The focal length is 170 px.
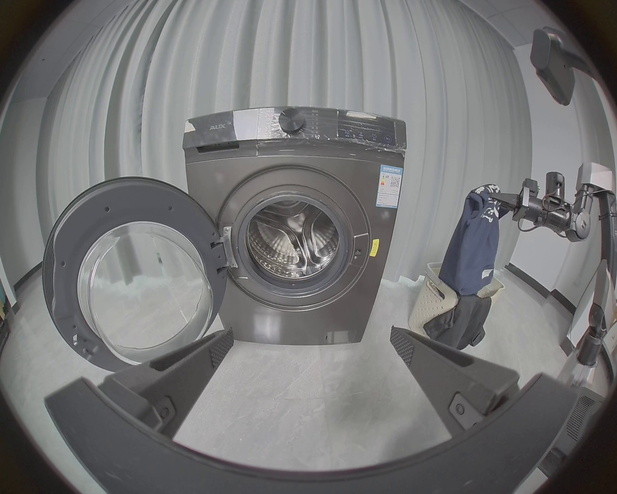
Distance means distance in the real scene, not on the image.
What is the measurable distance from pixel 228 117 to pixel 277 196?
246mm

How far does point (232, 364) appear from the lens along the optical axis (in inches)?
22.49

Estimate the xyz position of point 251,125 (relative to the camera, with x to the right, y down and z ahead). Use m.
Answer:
(-0.137, -0.294, 0.340)

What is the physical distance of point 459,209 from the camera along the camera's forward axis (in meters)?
0.92

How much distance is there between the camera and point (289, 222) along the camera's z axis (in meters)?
0.76

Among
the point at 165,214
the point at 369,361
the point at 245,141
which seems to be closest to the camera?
the point at 165,214

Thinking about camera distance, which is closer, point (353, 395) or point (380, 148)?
point (380, 148)

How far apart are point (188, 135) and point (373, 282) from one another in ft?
2.36

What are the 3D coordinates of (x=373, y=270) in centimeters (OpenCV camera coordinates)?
(21.3, 7.9, 52.0)

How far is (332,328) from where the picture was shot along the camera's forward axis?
0.63 metres

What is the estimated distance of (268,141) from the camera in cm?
35.9

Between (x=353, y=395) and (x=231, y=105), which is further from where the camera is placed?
(x=231, y=105)

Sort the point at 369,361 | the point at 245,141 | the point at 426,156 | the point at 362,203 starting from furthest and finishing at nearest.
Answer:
the point at 426,156
the point at 369,361
the point at 362,203
the point at 245,141

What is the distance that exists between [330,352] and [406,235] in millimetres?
850

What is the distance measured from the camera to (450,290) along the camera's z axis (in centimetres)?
51.2

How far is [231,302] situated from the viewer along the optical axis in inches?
22.59

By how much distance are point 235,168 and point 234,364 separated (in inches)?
28.94

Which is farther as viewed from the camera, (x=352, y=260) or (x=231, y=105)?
(x=231, y=105)

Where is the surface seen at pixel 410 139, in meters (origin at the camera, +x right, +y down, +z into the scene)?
(0.608, -0.632, 0.786)

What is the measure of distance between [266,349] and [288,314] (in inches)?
9.71

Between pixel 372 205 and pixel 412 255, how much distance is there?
35.19 inches

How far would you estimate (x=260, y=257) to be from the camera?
2.053 ft

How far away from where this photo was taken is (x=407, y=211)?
956 mm
